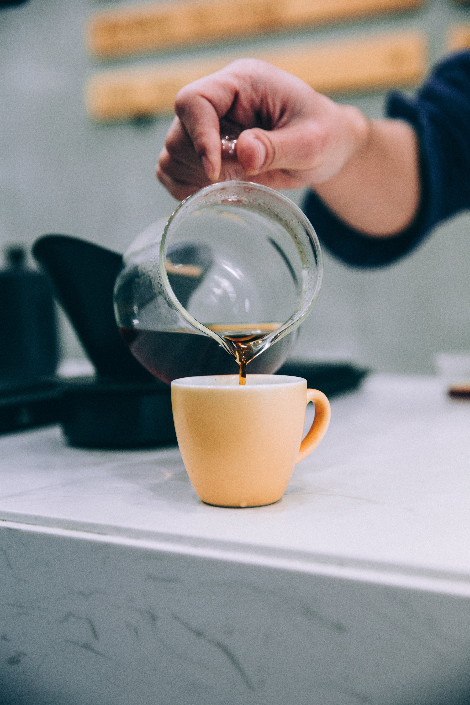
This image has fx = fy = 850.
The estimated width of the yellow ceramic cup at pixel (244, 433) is 7.9 cm.
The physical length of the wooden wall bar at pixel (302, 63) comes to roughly 51.6 cm.
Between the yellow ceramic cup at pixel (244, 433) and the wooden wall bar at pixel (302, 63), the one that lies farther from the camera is the wooden wall bar.
